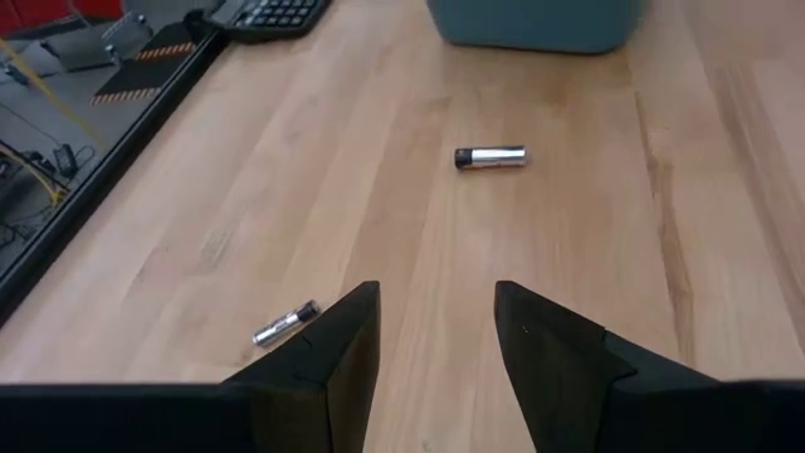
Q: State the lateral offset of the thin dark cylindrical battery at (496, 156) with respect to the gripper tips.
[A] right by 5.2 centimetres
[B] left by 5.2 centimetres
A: A
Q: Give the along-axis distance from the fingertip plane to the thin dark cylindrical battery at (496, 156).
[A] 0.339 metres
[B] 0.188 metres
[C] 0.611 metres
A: B
